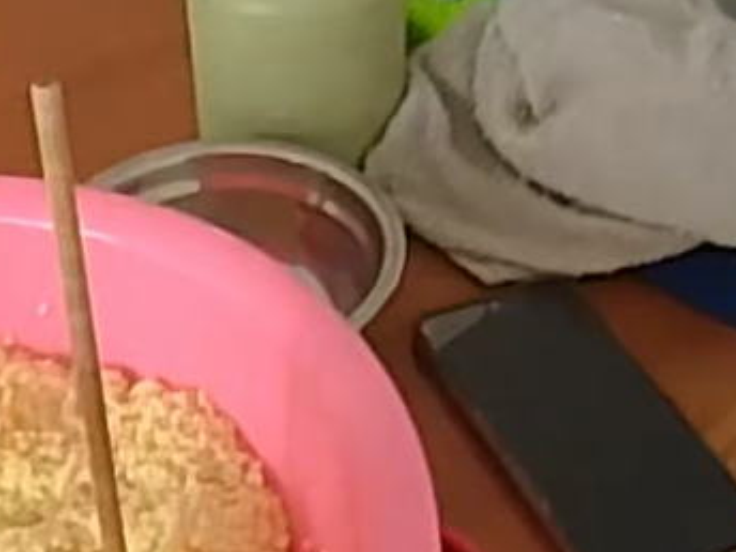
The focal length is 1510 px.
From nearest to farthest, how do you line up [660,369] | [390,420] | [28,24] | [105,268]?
[390,420], [105,268], [660,369], [28,24]

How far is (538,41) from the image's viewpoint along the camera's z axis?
688 mm

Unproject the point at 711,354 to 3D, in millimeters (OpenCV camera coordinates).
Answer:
(148, 33, 658)

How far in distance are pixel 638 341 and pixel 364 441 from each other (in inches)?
8.86

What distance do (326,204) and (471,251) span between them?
3.43 inches

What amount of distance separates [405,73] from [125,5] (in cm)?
27.3

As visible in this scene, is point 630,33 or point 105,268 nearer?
point 105,268

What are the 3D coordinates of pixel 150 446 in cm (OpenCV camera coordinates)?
(-7.8, 6.1, 54.1)

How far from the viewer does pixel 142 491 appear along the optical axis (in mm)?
524

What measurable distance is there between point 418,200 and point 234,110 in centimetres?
9.6

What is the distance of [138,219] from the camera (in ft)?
1.858

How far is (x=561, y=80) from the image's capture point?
0.680 m

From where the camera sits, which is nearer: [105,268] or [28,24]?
[105,268]

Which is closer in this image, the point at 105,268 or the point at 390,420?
the point at 390,420

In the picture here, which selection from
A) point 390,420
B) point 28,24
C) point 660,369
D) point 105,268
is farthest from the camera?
point 28,24

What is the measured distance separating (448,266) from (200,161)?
122 mm

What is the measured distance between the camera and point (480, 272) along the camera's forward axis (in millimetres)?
696

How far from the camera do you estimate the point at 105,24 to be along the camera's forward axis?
0.928 m

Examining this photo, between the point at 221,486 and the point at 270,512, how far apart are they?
0.82 inches

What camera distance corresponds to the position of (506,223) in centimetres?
69.6

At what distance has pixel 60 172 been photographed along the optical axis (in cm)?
40.5

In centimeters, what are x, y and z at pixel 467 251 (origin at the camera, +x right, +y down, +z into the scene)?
(4.6, -1.1, 70.1)

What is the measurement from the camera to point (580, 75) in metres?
0.674
